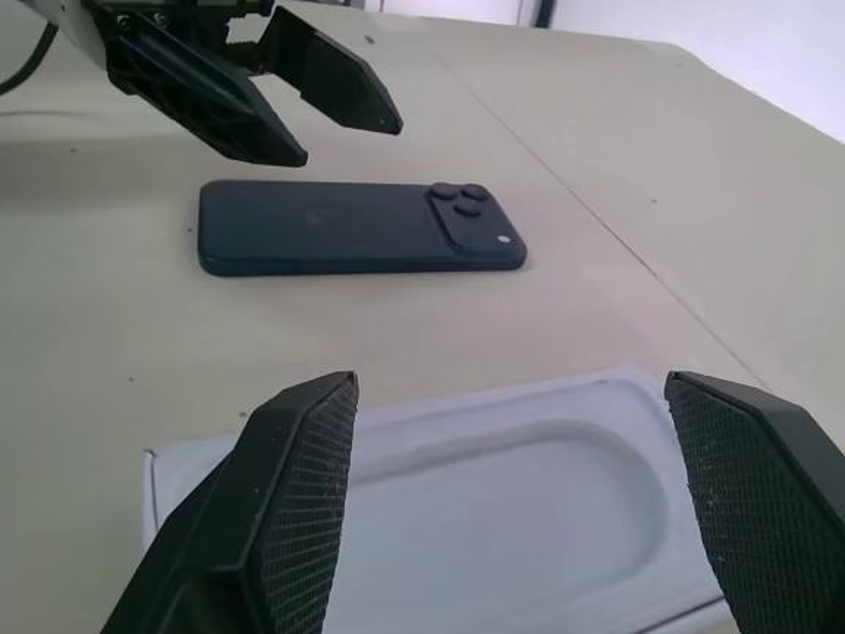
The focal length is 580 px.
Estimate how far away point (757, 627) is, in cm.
7.1
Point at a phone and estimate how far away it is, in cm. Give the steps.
Pixel: (461, 223)
Endpoints: (198, 228), (514, 228)
Size in the image = 514 - 198 = 316 px
Physical size: about 16.2 cm
Distance = focal length * physical size / size in the image = 580 * 16.2 / 316 = 29.7 cm
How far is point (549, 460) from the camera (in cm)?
19.8
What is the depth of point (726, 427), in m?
0.080
